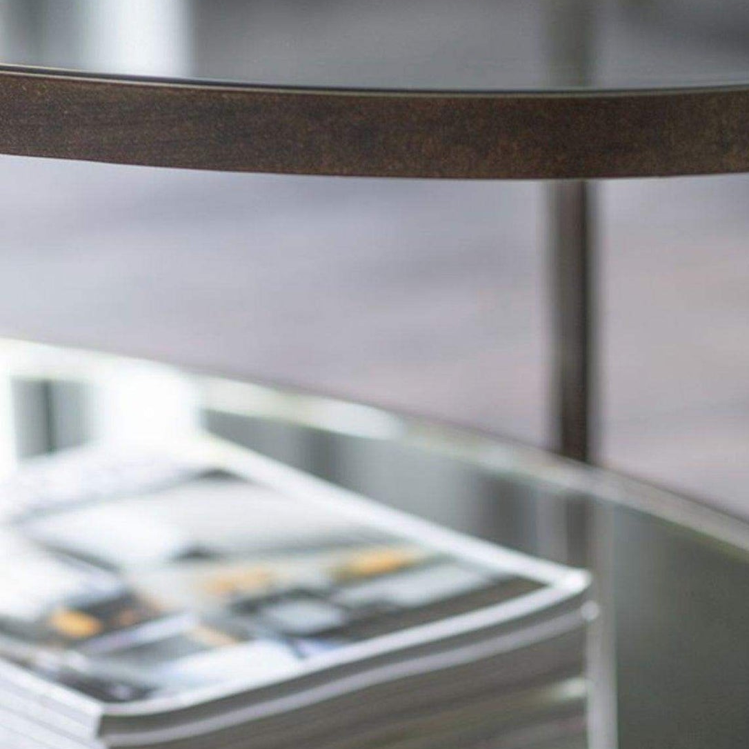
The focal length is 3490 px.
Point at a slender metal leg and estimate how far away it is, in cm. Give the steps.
Location: (573, 317)
Edges: (571, 181), (576, 457)
Span in pixels = sqrt((576 - 571)^2 + (457 - 181)^2) = 276 px
Actual span ≈ 13.2 cm
Depth = focal length * actual span / span in pixels = 3490 * 13.2 / 276 = 166.9 cm
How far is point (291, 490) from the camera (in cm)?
153.0
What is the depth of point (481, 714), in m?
1.333
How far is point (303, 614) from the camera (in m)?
1.377
